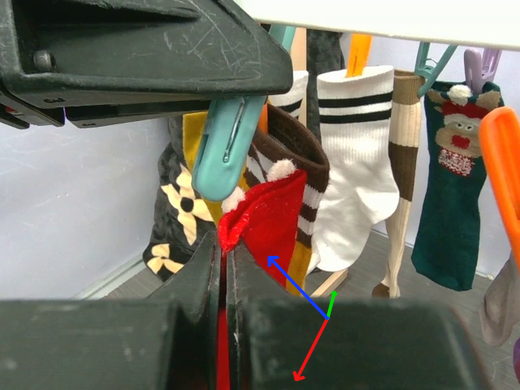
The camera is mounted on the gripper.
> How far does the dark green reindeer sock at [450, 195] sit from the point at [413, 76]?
140 millimeters
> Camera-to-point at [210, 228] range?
603 millimeters
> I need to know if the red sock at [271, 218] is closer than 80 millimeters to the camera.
no
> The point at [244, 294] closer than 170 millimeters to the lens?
yes
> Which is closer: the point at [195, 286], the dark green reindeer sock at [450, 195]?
the point at [195, 286]
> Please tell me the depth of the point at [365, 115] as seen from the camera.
372 millimeters
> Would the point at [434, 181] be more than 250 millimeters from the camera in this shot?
yes
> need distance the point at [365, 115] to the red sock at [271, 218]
262 millimeters
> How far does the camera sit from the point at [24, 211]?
540 millimeters
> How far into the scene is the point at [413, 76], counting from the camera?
355 millimeters
